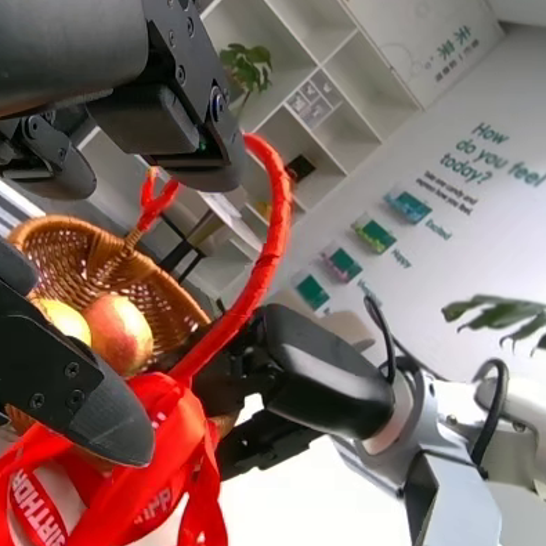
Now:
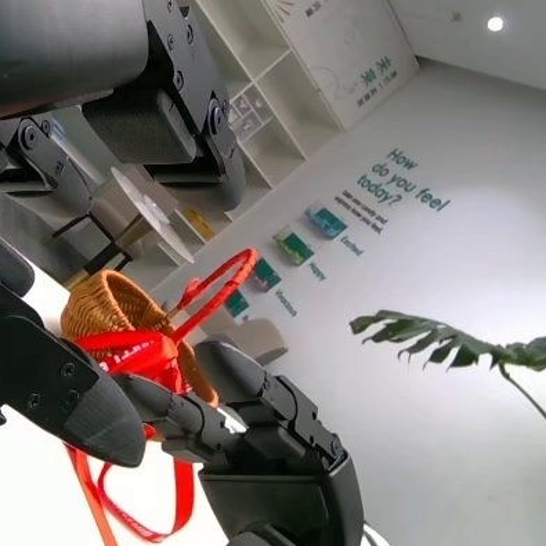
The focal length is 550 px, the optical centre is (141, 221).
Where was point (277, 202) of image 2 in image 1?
[353, 189]
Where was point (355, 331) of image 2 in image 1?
[449, 318]
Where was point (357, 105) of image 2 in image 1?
[435, 81]
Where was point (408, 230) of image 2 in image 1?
[500, 209]
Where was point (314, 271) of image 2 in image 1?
[398, 259]
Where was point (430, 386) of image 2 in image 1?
[539, 376]
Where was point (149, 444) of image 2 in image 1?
hidden
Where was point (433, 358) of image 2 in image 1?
[541, 345]
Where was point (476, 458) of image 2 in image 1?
out of view
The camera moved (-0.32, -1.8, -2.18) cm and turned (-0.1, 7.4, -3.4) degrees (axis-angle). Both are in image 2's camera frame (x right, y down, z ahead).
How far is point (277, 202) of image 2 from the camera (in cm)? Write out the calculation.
In image 1: (353, 189)
Lens distortion: small
Without the rotation = (353, 189) rotated by (0.1, -7.4, 3.4) degrees = (276, 199)
Parallax in y = 199 - 202 = -3 px, too small to triangulate
Estimated depth ≈ 407.2 cm
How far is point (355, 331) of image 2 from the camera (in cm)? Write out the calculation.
In image 1: (449, 318)
Lens distortion: small
Without the rotation = (449, 318) rotated by (0.1, -7.4, 3.4) degrees = (356, 326)
Parallax in y = 326 - 331 = -5 px, too small to triangulate
Estimated depth ≈ 192.8 cm
